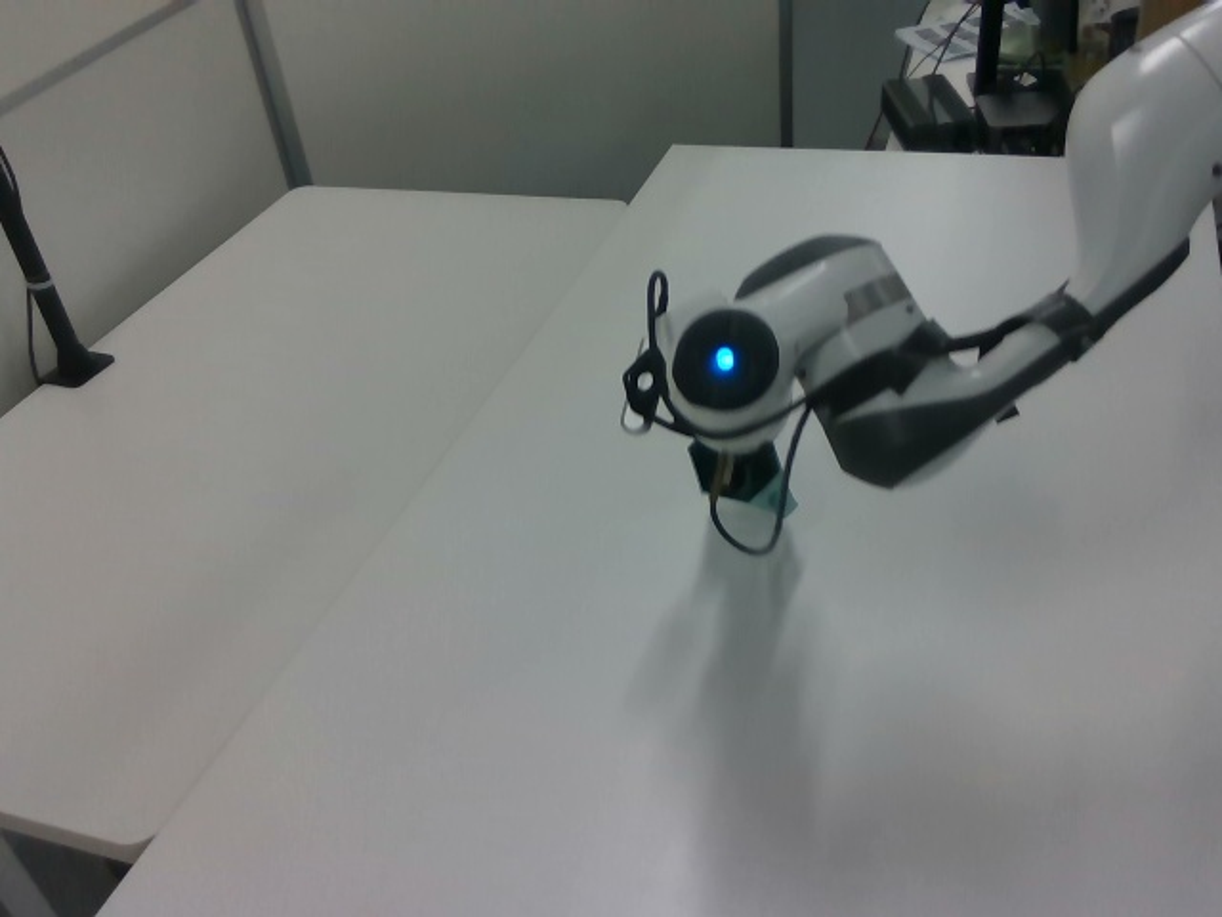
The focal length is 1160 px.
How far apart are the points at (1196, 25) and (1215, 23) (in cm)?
1.1
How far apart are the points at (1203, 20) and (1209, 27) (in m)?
0.009
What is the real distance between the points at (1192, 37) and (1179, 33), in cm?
1.0
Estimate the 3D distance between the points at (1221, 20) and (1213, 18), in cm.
0.5
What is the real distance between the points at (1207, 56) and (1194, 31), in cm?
2.2
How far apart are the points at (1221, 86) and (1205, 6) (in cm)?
6.3
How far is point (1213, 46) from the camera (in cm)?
70.2
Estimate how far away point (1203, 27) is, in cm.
71.1
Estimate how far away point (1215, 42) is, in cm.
70.3
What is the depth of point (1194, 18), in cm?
72.2
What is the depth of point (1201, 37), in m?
0.708
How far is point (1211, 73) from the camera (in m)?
0.705
